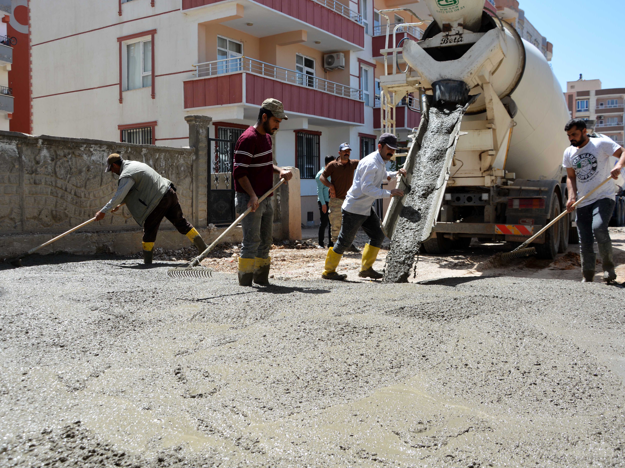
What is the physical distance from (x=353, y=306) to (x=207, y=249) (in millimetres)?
2166

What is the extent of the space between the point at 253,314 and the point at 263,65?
14.6 meters

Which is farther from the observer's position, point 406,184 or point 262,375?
point 406,184

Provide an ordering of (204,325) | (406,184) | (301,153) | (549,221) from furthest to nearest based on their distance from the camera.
(301,153)
(549,221)
(406,184)
(204,325)

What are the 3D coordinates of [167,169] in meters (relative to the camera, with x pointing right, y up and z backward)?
(-2.52, 1.12, -9.55)

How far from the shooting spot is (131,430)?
2.34 m

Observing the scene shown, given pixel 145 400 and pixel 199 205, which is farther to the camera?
pixel 199 205

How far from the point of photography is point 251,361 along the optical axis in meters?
3.16

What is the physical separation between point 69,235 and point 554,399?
6.87 meters

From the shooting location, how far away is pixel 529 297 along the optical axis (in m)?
4.64

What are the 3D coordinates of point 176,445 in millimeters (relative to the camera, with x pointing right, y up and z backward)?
(-547, -856, -2226)

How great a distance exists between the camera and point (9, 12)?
2587 centimetres

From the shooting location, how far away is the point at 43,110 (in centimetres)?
1950

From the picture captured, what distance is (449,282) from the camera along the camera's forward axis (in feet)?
18.5

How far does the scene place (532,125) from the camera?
8.98 metres

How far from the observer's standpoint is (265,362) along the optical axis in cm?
314

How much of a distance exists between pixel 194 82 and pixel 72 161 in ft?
27.0

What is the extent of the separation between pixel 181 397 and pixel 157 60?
15.5m

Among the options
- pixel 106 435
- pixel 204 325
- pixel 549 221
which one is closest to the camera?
pixel 106 435

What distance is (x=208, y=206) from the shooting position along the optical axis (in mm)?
10347

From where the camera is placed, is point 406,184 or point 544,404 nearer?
point 544,404

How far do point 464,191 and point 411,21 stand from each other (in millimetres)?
20530

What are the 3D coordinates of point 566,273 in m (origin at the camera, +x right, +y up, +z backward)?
(3.62, -0.56, -7.91)
